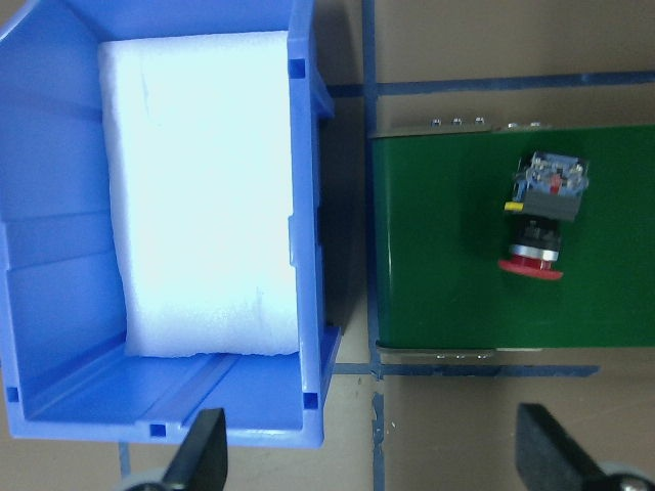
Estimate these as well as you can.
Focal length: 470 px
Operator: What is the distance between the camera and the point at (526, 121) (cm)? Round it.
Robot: 37 cm
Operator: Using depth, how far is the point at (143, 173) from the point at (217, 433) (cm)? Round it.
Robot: 29 cm
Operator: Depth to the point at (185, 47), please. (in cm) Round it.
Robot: 37 cm
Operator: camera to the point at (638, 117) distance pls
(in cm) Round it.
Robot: 37 cm
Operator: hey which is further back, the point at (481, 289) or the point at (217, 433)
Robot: The point at (481, 289)
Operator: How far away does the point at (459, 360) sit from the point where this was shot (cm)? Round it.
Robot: 40 cm
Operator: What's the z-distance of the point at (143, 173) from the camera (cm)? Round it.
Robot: 38 cm
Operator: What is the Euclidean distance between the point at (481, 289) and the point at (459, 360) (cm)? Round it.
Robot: 10 cm
